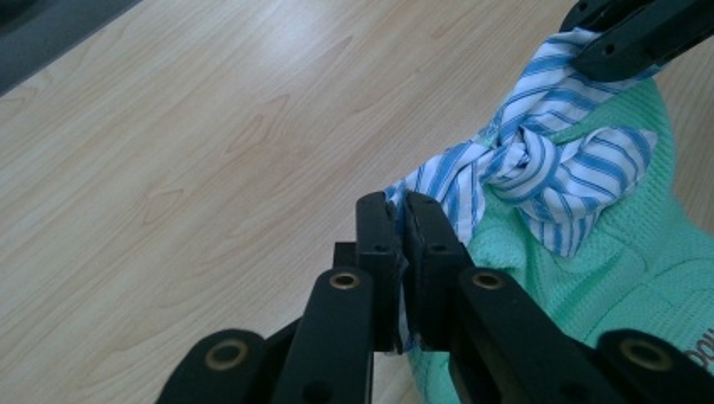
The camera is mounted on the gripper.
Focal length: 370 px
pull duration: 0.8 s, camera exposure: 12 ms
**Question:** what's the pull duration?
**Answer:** 0.8 s

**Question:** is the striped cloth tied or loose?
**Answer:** tied in a knot

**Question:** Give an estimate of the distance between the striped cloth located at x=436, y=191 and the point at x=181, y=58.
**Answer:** 27.4 centimetres

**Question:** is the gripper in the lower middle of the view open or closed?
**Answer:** closed

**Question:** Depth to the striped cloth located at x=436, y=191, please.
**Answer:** 9.8 centimetres

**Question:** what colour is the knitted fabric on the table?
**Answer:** mint green

